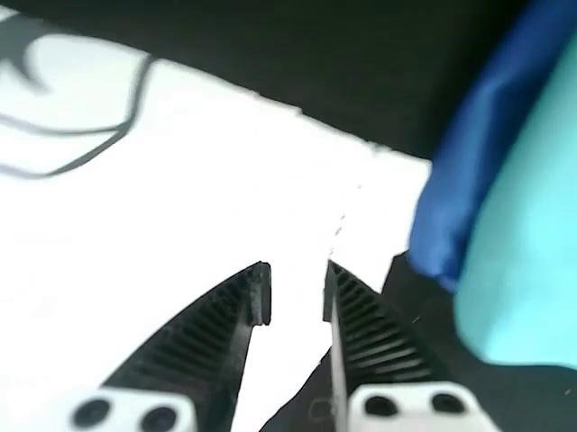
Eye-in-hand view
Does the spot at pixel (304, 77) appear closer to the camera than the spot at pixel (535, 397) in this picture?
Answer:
yes
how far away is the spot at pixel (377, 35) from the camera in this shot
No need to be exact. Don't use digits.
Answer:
one hundred sixty millimetres
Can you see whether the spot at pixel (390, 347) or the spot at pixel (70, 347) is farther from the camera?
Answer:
the spot at pixel (70, 347)
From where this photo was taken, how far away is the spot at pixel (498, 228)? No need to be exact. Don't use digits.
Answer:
one hundred forty-seven millimetres
